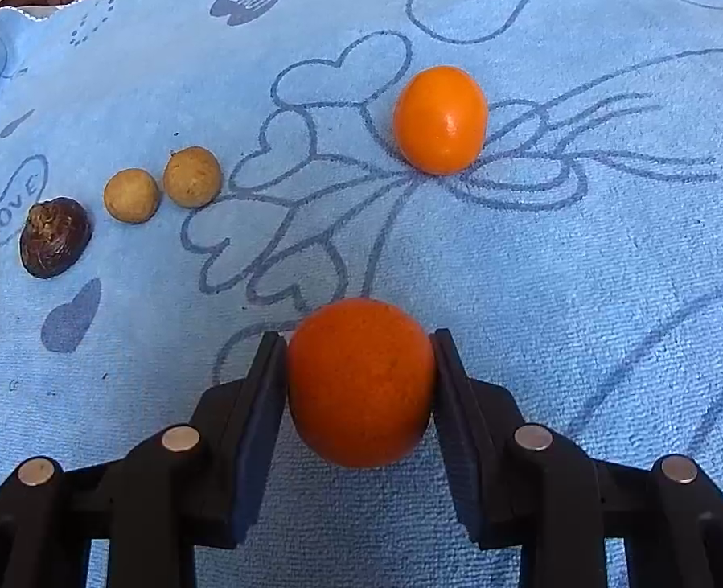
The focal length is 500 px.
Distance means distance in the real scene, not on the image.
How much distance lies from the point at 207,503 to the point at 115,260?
162mm

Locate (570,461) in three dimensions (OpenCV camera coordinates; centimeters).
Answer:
(3.3, 2.8, 7.2)

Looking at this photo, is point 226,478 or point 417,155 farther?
point 417,155

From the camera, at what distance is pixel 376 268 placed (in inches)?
6.49

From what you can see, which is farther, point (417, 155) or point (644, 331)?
point (417, 155)

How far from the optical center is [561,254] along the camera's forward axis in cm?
15.1

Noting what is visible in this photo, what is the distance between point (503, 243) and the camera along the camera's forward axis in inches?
6.26

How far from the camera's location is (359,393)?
9.9 cm

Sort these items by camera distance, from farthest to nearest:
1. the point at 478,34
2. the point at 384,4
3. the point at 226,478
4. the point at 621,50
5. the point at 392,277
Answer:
the point at 384,4 → the point at 478,34 → the point at 621,50 → the point at 392,277 → the point at 226,478

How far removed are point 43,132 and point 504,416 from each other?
13.60 inches

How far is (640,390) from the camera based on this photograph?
4.75 inches

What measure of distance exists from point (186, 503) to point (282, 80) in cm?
22.7

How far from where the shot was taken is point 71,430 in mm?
154

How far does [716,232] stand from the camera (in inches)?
5.44

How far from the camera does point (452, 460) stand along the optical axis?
8.8cm

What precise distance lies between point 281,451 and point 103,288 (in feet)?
0.37

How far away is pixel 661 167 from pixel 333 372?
146mm

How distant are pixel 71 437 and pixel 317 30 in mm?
252

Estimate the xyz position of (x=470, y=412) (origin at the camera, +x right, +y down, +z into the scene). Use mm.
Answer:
(20, 22, 87)

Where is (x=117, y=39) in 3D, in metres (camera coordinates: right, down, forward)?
(-0.216, -0.216, 0.354)

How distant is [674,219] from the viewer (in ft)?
0.48

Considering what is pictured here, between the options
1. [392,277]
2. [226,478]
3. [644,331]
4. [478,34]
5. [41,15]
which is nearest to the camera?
[226,478]
